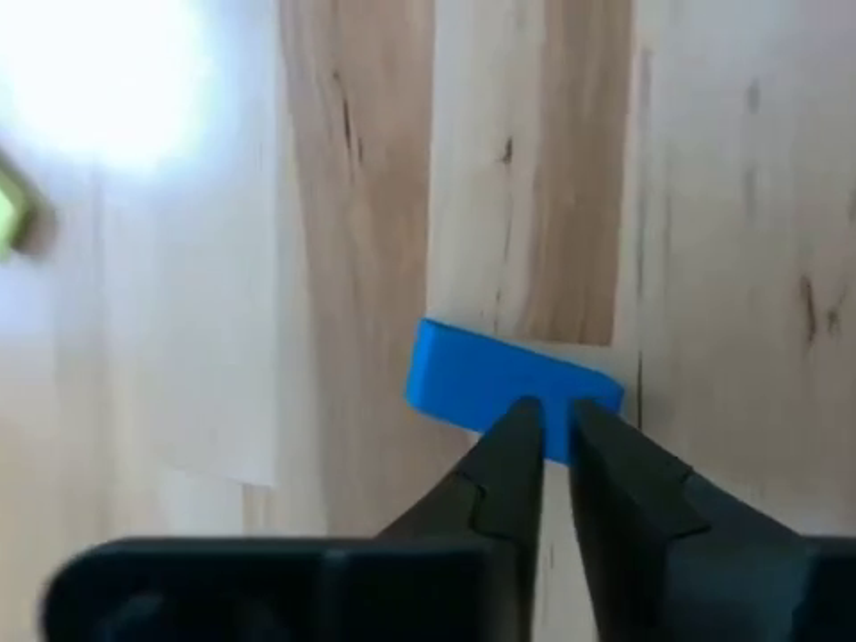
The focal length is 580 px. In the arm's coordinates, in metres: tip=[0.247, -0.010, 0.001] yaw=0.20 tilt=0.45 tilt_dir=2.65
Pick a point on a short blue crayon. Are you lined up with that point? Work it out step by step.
Short blue crayon: pixel (510, 382)
Where the gripper would land: (580, 412)
Offset right in the image ~ -0.013 m
Offset up in the image ~ 0.007 m
Image right, in the arm's axes = (cos(yaw), sin(yaw)) = (cos(0.20), sin(0.20)) = (0.980, 0.199)
Image up, in the arm's axes = (-sin(yaw), cos(yaw)) = (-0.199, 0.980)
Move = offset right * image right + offset up * image up = -0.013 * (0.980, 0.199) + 0.007 * (-0.199, 0.980) = (-0.014, 0.004) m
New position = tip + move = (0.247, -0.010) + (-0.014, 0.004) = (0.233, -0.006) m
Distance to move = sqrt((-0.014)**2 + 0.004**2) = 0.015 m
Lined up (within 0.02 m)? 0.015 < 0.02, so yes
